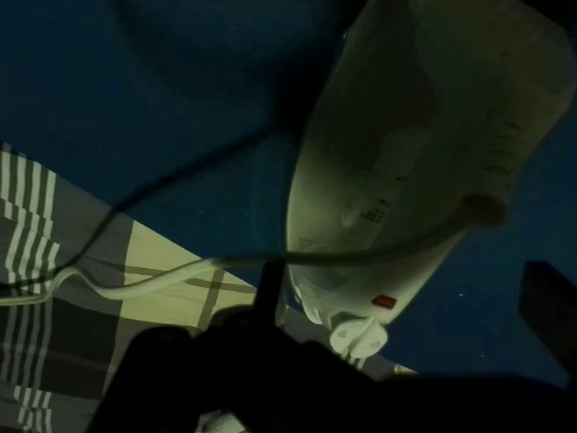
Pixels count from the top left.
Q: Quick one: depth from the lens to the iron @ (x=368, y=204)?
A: Around 248 mm.
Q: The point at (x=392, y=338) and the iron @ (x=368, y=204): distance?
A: Around 201 mm.
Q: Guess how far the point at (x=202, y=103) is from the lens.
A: Around 295 mm.
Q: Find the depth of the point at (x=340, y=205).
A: Around 264 mm.
